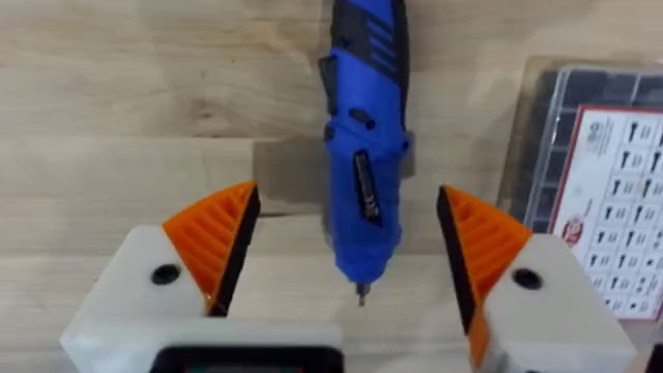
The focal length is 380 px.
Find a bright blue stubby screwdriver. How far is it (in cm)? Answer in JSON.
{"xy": [365, 67], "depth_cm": 22.3}
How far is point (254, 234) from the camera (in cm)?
28.7
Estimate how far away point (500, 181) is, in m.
0.282
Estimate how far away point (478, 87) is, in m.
0.263
